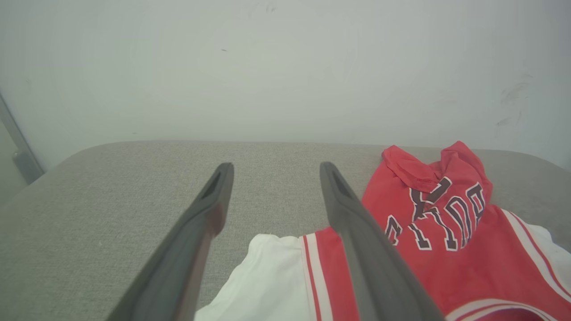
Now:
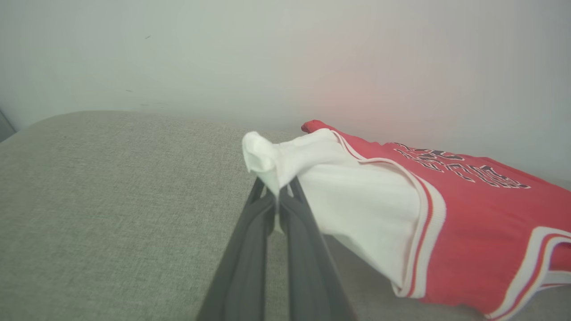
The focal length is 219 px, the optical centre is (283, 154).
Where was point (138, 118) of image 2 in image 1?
[129, 142]
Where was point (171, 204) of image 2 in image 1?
[153, 171]
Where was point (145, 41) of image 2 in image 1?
[127, 97]
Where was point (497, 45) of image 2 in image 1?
[347, 62]
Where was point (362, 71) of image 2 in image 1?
[272, 93]
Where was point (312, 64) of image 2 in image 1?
[240, 95]
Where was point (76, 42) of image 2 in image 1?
[76, 105]
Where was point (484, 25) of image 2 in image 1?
[334, 53]
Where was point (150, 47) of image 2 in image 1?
[130, 101]
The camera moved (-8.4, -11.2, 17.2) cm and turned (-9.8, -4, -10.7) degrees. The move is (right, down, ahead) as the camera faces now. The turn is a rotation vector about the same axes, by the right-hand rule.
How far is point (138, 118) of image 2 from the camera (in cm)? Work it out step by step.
Match in image 1: (129, 142)
Lens distortion: small
Without the rotation = (129, 142) rotated by (9.8, 4, 10.7) degrees = (154, 78)
Parallax in y = 78 - 118 = -40 px
Pixels from centre = 78 - 154 = -76 px
Depth = (focal length * move down - pixels from centre * move ahead) / parallax = (219 * (-11.2) - (-76) * 17.2) / (-40) = (-2452.8 - (-1307.2)) / (-40) = -1145.6 / (-40) = 28.6 cm
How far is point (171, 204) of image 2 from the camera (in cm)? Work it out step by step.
Match in image 1: (153, 171)
Lens distortion: small
Without the rotation = (153, 171) rotated by (9.8, 4, 10.7) degrees = (174, 111)
Parallax in y = 111 - 204 = -93 px
Pixels from centre = 111 - 154 = -43 px
Depth = (focal length * move down - pixels from centre * move ahead) / parallax = (219 * (-11.2) - (-43) * 17.2) / (-93) = (-2452.8 - (-739.6)) / (-93) = -1713.2 / (-93) = 18.4 cm
